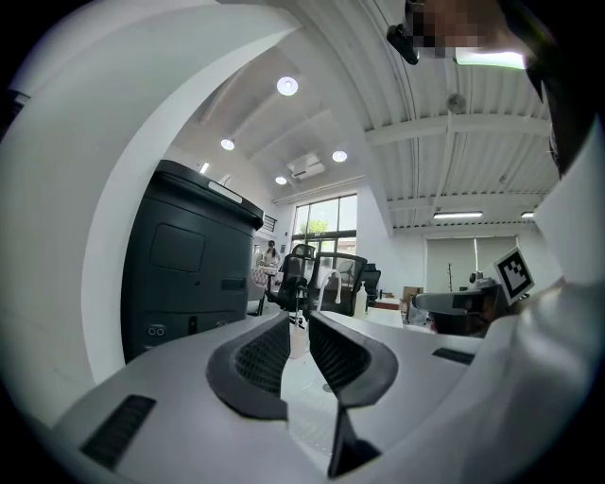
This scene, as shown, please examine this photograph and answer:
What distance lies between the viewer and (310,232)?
22.548 feet

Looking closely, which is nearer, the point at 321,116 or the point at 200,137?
the point at 321,116

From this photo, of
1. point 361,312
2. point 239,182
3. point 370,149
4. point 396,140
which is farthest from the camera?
point 239,182

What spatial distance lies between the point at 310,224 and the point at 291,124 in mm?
4395

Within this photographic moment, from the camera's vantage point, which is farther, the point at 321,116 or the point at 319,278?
the point at 321,116

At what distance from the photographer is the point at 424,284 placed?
3530 millimetres

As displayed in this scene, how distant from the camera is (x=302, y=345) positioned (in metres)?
0.431

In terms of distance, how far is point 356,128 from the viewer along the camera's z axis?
1.284m

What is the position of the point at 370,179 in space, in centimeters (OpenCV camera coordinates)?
(113.2, -103.4, 207.1)

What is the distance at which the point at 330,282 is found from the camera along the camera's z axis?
3.944ft

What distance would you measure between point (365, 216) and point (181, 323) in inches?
227.42

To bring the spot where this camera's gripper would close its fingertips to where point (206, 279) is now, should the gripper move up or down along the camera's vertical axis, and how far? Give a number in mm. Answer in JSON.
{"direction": "down", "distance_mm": 65}

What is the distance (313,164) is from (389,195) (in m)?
3.771

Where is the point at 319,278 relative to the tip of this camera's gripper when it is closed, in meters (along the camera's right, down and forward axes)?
(0.158, 0.248, 1.065)

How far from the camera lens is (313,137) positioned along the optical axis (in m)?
4.583

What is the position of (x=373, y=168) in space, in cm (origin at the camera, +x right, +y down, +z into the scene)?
(108.6, -109.5, 183.4)

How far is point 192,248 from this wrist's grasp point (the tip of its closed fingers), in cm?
42.5

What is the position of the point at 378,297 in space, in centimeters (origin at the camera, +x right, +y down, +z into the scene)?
(148.0, 103.6, 240.8)

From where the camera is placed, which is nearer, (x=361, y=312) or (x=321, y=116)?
(x=361, y=312)

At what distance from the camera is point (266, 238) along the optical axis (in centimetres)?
760.2

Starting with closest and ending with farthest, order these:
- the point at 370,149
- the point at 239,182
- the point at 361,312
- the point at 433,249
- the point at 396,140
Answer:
the point at 361,312 < the point at 396,140 < the point at 370,149 < the point at 433,249 < the point at 239,182

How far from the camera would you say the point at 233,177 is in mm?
5835

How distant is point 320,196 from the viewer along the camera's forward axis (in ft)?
21.854

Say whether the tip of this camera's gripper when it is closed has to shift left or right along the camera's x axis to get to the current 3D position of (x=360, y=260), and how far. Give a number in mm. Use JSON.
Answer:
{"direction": "right", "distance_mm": 512}

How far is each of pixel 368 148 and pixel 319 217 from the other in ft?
17.171

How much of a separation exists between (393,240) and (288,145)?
5.364 metres

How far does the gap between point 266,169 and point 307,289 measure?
22.688 feet
